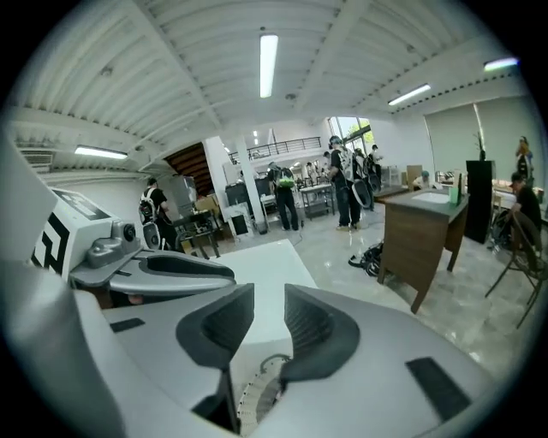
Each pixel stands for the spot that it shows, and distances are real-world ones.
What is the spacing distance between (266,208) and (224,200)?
3.807 feet

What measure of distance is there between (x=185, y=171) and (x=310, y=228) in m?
4.015

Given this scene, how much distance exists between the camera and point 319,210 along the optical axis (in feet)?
10.189

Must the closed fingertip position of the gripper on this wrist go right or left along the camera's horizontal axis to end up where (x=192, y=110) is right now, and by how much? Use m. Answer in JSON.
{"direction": "left", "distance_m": 1.474}

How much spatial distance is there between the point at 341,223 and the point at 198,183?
447.7 centimetres

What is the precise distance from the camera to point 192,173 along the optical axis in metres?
3.650

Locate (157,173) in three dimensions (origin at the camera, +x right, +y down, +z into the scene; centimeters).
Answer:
(-375.8, -154.4, 327.4)

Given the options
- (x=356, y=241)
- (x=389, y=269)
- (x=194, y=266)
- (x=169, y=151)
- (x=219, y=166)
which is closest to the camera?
(x=194, y=266)

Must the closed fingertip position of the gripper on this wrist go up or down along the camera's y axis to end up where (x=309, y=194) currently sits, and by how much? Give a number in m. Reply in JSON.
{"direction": "up", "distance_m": 0.695}

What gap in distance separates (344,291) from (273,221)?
2168mm

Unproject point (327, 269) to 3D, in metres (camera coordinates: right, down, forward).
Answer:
(0.608, 0.536, 1.309)

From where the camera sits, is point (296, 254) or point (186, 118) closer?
point (296, 254)

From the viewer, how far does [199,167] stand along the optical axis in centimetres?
357.9

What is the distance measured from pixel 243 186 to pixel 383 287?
3.219m

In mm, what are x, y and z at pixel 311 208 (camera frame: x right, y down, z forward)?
(992, -304, 3194)

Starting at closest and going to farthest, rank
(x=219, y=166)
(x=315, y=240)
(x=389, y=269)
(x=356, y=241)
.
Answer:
(x=389, y=269), (x=356, y=241), (x=315, y=240), (x=219, y=166)

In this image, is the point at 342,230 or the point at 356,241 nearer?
the point at 356,241

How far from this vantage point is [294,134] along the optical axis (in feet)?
18.410

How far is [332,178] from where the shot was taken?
1.946m

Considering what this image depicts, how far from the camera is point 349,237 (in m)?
1.811

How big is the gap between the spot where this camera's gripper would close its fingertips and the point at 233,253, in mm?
934

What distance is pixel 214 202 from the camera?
2.933 meters

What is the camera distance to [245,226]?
2.668m

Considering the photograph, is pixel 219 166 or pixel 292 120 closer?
pixel 292 120

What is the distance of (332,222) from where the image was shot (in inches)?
101.01

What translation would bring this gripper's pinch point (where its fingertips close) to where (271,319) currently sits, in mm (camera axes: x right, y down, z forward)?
(3, 309, 298)

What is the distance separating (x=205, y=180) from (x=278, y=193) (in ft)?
9.824
